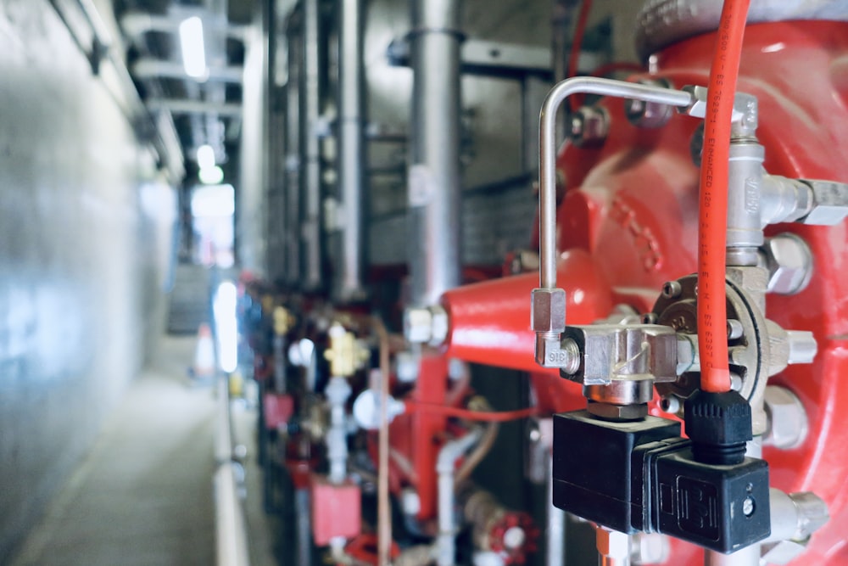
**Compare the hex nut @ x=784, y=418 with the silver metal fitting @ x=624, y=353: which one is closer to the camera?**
The silver metal fitting.

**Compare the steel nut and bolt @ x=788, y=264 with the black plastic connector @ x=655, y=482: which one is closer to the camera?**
The black plastic connector.

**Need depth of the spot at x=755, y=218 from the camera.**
30.4 cm.

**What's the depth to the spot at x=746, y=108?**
31.0 cm.

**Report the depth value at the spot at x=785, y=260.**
32.3 cm.

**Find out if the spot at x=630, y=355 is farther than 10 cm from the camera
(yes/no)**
Yes.

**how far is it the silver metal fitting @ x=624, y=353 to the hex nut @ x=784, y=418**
8.7 cm.

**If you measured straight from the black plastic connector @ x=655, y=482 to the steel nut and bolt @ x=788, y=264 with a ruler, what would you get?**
10.8 cm.

